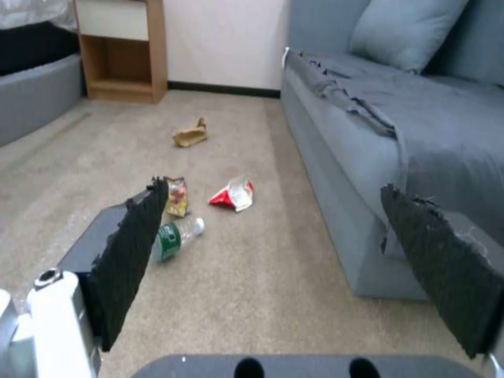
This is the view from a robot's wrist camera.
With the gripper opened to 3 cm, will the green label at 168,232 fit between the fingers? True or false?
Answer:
false
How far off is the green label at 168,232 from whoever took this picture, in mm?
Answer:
626 mm
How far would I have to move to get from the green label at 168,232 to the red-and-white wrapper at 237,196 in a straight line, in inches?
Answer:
11.2 in
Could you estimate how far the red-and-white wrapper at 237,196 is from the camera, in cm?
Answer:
85.8 cm
